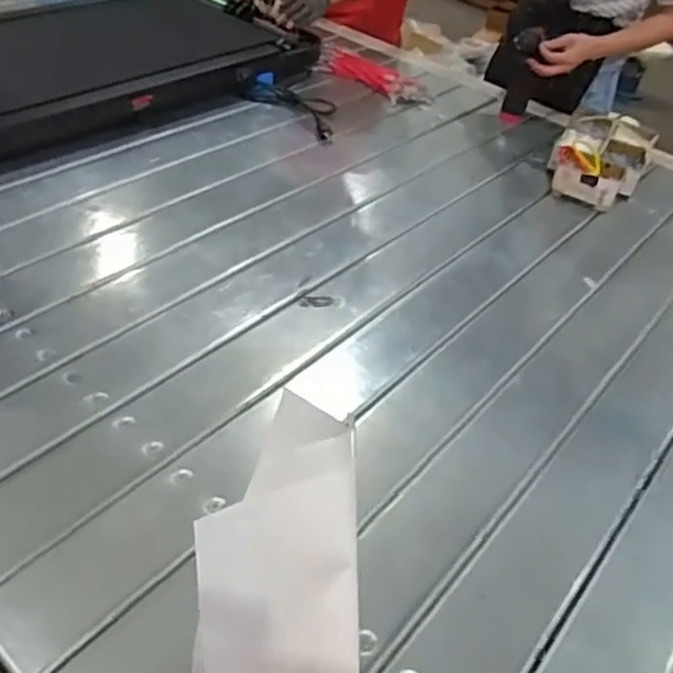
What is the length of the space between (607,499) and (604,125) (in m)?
1.09

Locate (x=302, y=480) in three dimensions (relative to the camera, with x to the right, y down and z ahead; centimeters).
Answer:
(-1.3, 5.3, 26.9)

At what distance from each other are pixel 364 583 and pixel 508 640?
0.14 metres

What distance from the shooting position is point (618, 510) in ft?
2.72

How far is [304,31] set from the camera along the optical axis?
1776 millimetres

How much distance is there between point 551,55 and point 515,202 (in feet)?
1.27

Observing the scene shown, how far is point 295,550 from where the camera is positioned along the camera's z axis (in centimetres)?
27.0

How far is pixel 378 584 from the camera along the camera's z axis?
709 mm

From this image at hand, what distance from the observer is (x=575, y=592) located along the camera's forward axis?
74.2 cm

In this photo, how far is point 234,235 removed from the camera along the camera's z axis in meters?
1.22

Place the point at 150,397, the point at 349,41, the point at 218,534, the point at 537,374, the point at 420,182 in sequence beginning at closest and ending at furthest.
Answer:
the point at 218,534 < the point at 150,397 < the point at 537,374 < the point at 420,182 < the point at 349,41

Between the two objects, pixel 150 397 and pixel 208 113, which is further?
pixel 208 113

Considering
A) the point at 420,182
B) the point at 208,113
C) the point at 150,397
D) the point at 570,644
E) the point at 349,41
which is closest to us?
the point at 570,644

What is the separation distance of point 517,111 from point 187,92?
0.80m

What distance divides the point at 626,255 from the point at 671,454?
50.7 cm

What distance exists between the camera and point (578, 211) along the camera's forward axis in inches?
55.25

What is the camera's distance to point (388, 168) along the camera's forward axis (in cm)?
140.5

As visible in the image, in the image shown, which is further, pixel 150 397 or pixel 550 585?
pixel 150 397

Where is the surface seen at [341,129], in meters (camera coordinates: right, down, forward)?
(0.011, -0.453, 1.524)

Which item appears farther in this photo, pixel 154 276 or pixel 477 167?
pixel 477 167

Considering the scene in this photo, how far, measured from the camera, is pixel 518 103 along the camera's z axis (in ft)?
5.63

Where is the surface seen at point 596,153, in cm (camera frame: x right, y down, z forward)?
(52.9, -37.5, 144.3)

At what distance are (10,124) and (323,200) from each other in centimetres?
57.1
